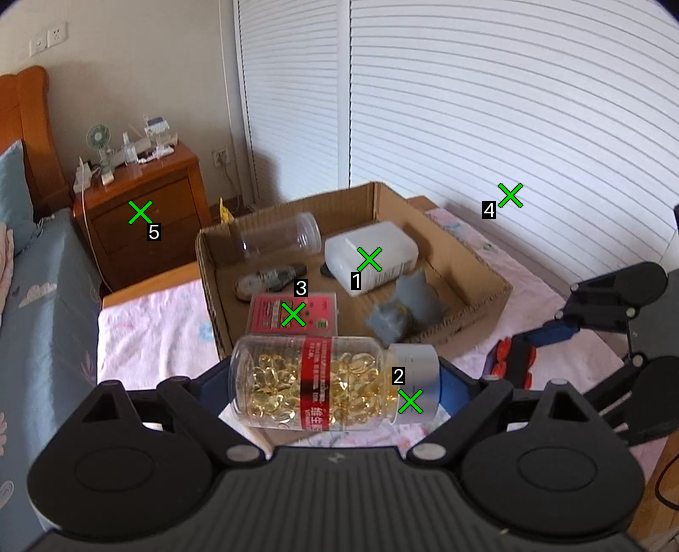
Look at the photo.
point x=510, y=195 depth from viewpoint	0.485 meters.
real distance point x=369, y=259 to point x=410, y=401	0.200 meters.
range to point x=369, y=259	0.308 meters.
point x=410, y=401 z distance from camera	0.122 meters.
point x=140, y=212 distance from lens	0.894 meters.
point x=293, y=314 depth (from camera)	0.303 meters.
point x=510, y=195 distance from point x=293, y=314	0.437 meters.
